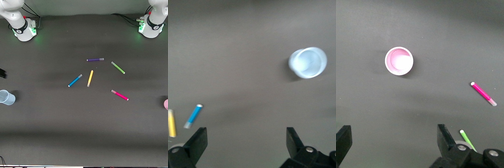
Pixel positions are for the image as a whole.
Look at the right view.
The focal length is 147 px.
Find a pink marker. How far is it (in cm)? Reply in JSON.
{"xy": [484, 94], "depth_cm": 55.8}
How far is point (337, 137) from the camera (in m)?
0.12
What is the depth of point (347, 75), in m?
0.58
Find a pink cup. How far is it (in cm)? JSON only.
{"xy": [399, 60], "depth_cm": 55.1}
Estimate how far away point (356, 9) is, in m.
0.54
